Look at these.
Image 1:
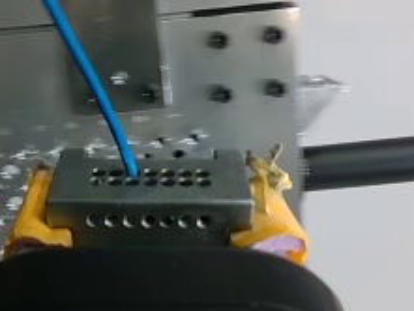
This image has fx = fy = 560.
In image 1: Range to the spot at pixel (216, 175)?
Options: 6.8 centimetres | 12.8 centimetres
12.8 centimetres
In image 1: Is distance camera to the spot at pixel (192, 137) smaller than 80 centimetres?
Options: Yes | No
Yes
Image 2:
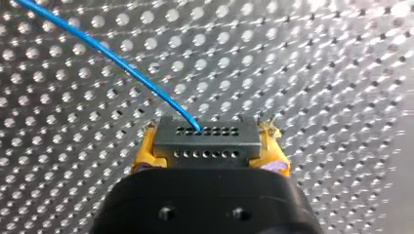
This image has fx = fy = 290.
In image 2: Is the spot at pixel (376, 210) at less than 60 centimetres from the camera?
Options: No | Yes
Yes
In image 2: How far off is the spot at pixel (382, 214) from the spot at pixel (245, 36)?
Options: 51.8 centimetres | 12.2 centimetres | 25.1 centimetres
25.1 centimetres
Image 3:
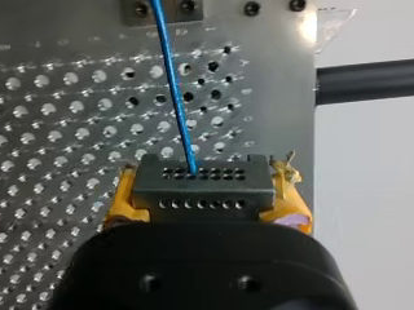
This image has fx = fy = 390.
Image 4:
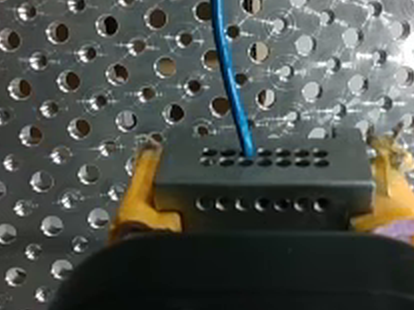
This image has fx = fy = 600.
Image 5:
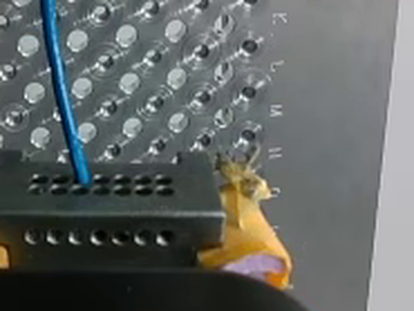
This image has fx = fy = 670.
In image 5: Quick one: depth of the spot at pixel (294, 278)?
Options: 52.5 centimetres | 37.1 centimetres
37.1 centimetres
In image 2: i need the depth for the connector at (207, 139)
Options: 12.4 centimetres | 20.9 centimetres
12.4 centimetres
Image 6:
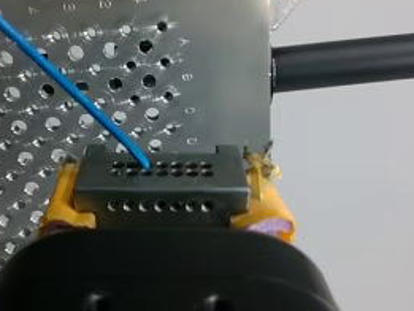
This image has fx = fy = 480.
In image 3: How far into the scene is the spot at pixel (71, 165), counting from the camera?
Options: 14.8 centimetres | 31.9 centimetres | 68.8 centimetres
31.9 centimetres
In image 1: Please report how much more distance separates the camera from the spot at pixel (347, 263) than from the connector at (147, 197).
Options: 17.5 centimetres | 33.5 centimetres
33.5 centimetres
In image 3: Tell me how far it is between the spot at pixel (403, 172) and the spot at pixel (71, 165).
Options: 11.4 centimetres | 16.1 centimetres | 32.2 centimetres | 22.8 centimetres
32.2 centimetres
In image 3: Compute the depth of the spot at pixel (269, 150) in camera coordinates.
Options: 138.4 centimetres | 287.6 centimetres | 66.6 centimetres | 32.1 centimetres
32.1 centimetres
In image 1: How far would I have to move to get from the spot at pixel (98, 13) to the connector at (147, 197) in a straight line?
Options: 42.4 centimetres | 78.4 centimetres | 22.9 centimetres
22.9 centimetres
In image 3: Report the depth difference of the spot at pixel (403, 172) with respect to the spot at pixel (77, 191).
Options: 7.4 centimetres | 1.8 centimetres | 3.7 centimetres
7.4 centimetres
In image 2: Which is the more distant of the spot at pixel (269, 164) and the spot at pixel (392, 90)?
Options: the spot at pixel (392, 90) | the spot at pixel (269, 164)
the spot at pixel (392, 90)
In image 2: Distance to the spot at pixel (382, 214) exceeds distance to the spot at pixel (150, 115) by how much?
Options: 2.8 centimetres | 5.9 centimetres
5.9 centimetres
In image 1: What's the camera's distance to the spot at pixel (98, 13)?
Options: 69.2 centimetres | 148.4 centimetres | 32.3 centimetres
32.3 centimetres
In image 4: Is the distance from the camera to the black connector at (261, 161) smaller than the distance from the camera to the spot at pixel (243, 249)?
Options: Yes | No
No
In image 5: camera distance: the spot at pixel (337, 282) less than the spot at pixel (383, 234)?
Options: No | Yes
Yes
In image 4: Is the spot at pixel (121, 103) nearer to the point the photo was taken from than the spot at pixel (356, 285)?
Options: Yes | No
No
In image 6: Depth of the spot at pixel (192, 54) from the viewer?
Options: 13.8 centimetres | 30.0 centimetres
30.0 centimetres
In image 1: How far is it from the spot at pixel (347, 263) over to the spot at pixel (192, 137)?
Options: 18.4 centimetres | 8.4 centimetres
18.4 centimetres
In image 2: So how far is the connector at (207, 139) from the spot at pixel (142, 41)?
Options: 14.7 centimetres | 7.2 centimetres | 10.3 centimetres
14.7 centimetres
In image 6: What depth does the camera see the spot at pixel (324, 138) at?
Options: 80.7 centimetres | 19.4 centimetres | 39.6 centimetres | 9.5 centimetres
39.6 centimetres
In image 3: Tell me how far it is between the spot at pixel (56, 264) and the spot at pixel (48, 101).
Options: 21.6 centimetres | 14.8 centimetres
14.8 centimetres
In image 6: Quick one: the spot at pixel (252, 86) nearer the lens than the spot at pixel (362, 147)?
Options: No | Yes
Yes
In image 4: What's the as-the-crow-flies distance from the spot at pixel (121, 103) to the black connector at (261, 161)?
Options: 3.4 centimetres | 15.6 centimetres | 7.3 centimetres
15.6 centimetres
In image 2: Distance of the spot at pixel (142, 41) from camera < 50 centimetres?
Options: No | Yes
Yes
